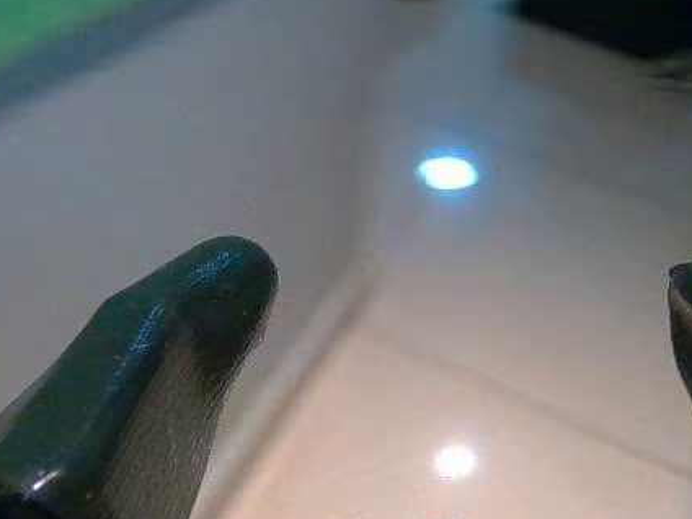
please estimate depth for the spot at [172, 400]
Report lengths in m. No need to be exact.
0.08 m
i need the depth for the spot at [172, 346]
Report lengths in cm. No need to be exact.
8 cm
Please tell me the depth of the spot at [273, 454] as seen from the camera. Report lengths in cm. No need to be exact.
86 cm
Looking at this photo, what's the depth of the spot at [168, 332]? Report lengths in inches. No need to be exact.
3 in
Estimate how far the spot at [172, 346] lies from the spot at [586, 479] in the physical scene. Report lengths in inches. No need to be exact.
35 in
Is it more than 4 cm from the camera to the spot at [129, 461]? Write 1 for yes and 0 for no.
1
